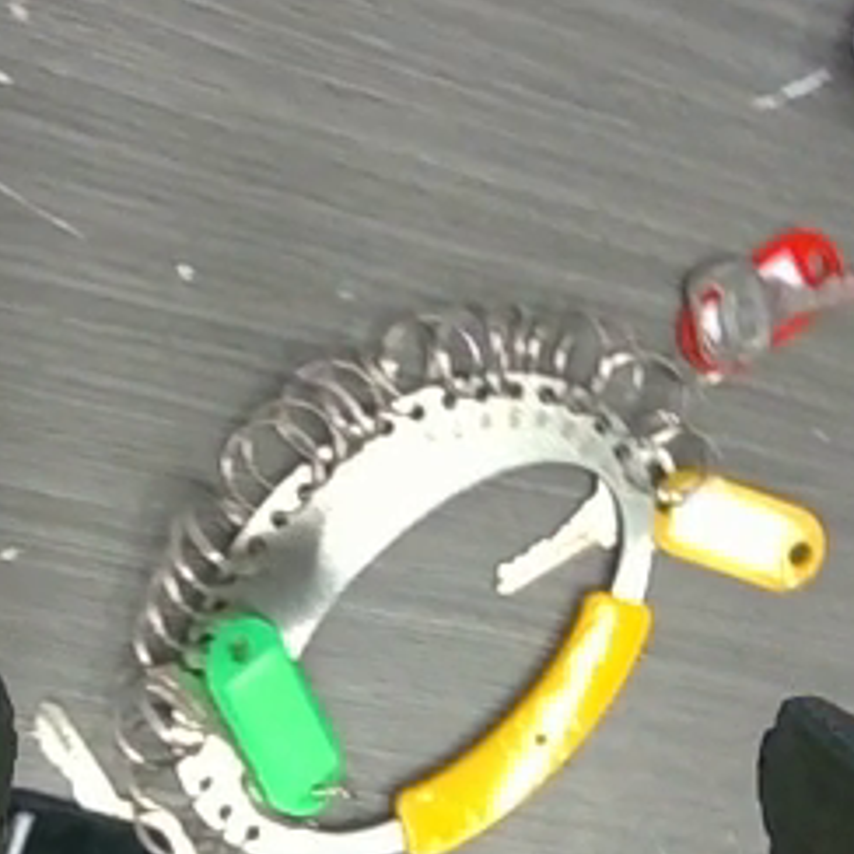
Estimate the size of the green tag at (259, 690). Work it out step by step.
Actual size ≈ 4.9 cm
Edge pixels: (222, 617), (318, 808)
Apparent size = √((318 − 222)² + (808 − 617)²) = 214 px
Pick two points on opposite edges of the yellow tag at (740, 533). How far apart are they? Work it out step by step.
Actual size ≈ 2.1 cm
Edge pixels: (727, 572), (754, 492)
Apparent size = √((754 − 727)² + (572 − 492)²) = 84 px
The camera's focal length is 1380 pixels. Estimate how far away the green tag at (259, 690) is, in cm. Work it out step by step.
Distance from the camera = focal length × actual size / apparent size = 1380 × 4.9 / 214 = 31.6 cm
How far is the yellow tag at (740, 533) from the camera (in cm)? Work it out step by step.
Distance from the camera = focal length × actual size / apparent size = 1380 × 2.1 / 84 = 34.5 cm
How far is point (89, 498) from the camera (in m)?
0.302
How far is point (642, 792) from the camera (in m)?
0.341
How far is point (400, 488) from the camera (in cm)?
31.7
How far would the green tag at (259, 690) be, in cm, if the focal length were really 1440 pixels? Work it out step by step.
Distance from the camera = focal length × actual size / apparent size = 1440 × 4.9 / 214 = 33.0 cm
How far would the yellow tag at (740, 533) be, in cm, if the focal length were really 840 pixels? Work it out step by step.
Distance from the camera = focal length × actual size / apparent size = 840 × 2.1 / 84 = 21.0 cm
